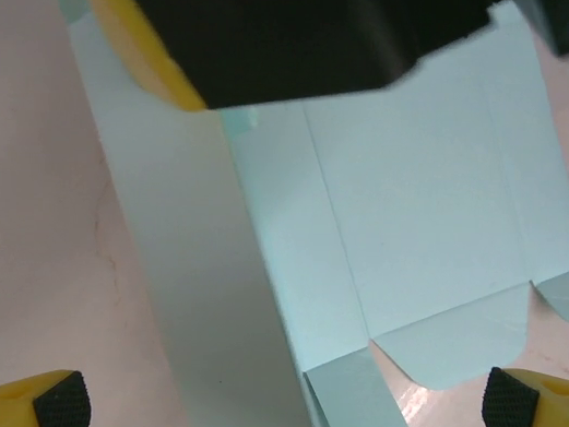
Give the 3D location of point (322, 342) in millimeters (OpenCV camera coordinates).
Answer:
(20, 67, 220)

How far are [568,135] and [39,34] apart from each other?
30.5 cm

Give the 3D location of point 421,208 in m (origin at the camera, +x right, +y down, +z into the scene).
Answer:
(0.076, -0.003, 0.240)

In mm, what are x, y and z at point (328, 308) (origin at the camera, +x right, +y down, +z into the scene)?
(23, 50, 223)

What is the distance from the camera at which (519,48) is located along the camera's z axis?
0.27 m

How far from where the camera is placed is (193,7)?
2.54 inches

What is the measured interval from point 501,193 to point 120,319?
0.721ft

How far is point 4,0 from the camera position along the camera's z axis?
0.727 feet

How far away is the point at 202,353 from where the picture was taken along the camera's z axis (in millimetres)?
105

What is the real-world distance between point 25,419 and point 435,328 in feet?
0.67

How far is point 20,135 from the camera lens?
8.36 inches

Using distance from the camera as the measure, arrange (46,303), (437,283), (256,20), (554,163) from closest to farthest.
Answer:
(256,20)
(46,303)
(437,283)
(554,163)

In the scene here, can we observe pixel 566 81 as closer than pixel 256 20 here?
No

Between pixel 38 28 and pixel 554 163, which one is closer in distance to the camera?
pixel 38 28

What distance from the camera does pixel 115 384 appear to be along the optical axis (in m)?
0.20

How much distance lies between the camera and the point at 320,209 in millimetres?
231

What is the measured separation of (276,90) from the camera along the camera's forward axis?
68 millimetres

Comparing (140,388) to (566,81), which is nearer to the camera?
(140,388)

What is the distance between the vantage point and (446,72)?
255 millimetres

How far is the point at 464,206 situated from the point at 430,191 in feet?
0.07

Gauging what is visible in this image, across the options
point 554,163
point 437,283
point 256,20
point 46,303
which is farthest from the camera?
point 554,163

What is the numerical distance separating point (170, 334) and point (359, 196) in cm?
15.2

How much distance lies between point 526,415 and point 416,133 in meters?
0.19
